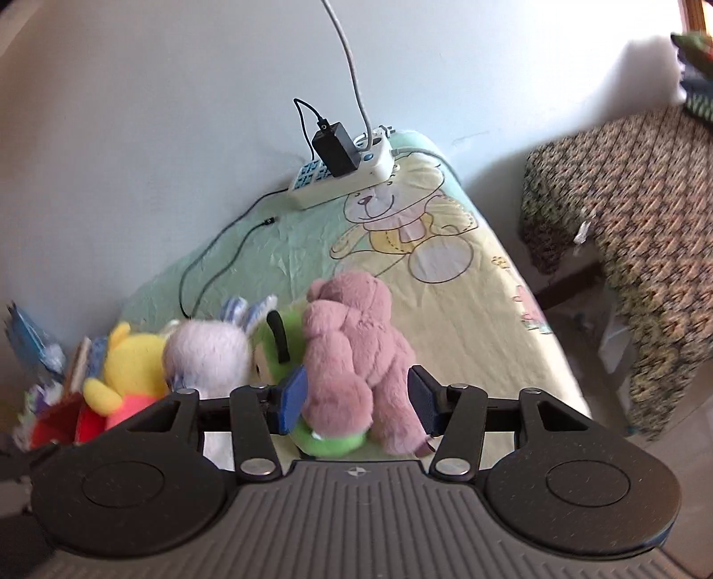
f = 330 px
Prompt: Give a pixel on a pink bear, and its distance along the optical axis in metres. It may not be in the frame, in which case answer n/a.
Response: x=357, y=339, 0.214 meters

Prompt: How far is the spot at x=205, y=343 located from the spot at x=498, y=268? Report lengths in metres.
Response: 0.250

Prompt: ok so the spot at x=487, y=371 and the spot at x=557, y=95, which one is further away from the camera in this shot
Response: spot at x=557, y=95

